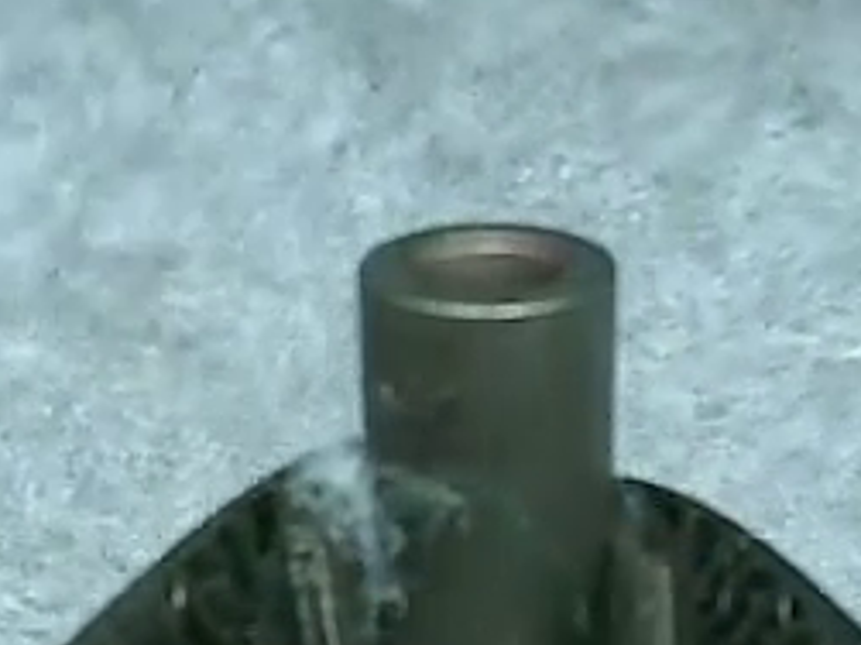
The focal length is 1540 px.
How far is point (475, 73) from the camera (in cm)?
20.7
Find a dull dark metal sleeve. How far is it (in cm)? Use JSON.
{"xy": [488, 320], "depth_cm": 9.7}
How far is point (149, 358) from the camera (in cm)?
22.5
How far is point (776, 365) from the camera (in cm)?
21.9
